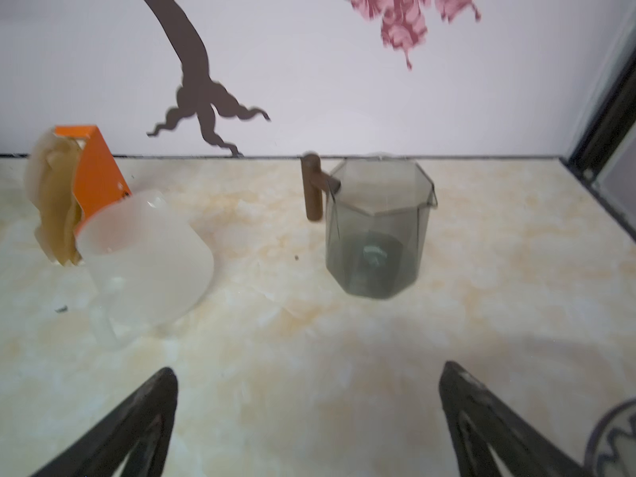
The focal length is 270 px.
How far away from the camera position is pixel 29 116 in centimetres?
51.7

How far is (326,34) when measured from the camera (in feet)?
1.237

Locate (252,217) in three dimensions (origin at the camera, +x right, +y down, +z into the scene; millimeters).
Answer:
(-88, -27, 351)

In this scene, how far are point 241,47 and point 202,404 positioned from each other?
442 mm

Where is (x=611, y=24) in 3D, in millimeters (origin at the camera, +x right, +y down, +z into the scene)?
(362, -248, 334)

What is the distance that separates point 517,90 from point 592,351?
0.340 metres

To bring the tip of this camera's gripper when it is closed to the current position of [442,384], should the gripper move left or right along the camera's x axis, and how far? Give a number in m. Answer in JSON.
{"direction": "right", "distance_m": 0.049}

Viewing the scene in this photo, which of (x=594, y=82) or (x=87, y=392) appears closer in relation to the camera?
(x=87, y=392)

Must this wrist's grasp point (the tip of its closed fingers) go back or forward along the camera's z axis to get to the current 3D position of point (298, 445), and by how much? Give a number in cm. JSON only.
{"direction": "forward", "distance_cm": 8.9}

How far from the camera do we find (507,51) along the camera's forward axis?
0.364 meters

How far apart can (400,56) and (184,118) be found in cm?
38.4

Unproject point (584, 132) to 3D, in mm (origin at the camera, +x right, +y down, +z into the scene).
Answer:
(389, -146, 401)

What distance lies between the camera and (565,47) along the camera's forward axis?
354mm

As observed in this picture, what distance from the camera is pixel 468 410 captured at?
83 millimetres

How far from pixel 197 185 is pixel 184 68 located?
0.193 metres

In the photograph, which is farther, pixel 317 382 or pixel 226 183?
pixel 226 183

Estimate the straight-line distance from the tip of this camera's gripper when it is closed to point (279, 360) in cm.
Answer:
13.9

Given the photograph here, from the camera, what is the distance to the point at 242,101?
45.0 cm

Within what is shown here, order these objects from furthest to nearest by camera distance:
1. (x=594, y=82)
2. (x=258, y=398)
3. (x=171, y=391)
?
(x=594, y=82) > (x=258, y=398) > (x=171, y=391)

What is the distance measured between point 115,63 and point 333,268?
0.506 metres

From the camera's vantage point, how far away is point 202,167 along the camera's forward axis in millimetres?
449

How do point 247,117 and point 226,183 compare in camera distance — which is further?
point 247,117

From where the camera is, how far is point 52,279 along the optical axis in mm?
299

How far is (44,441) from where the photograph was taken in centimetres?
19.4

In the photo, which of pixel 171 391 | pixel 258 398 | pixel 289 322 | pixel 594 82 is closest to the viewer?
pixel 171 391

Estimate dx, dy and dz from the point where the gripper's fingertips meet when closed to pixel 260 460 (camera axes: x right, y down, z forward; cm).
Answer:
(-3.3, 9.0, 8.4)

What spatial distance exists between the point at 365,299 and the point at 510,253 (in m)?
0.159
